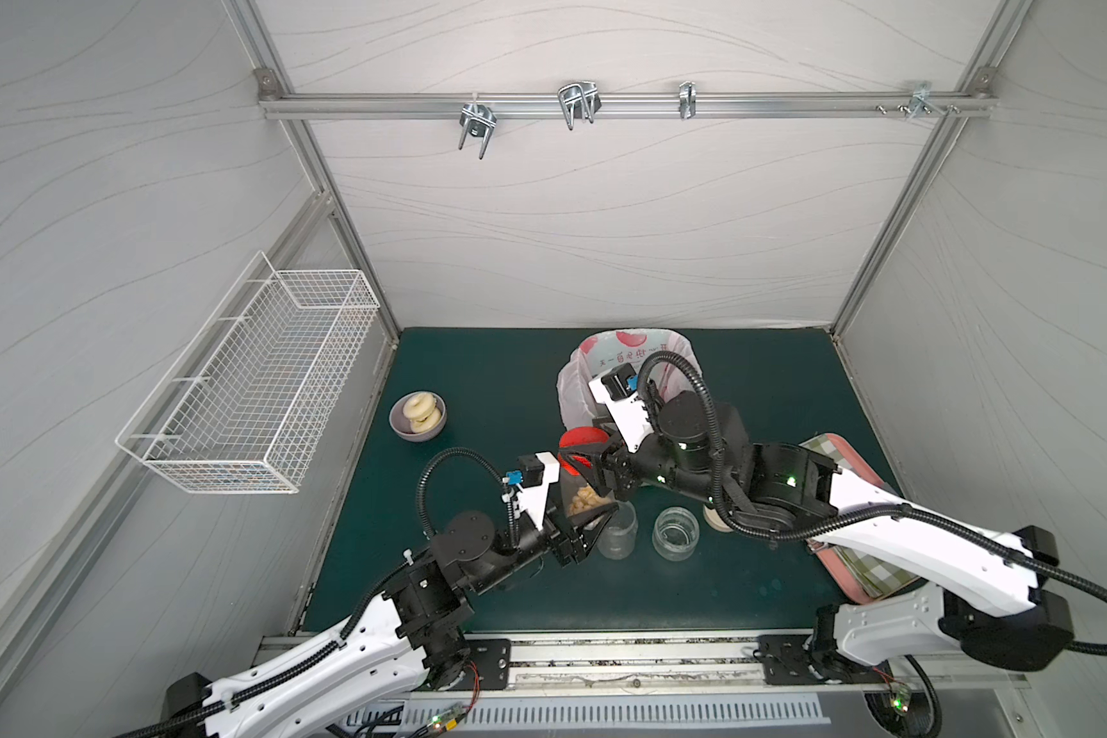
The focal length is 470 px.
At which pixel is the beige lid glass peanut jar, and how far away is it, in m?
(676, 532), 0.893 m
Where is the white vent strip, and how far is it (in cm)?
(738, 710), 71.4 cm
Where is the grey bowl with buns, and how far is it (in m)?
(418, 416), 0.983 m
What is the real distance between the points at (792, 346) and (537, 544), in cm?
90.6
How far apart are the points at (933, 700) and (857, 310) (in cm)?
83.2
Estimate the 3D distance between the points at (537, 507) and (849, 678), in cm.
50.0
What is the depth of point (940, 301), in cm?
91.7
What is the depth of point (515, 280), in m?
1.15
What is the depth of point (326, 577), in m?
0.84
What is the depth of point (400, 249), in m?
1.07
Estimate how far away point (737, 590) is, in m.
0.83
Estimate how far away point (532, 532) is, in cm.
59.3
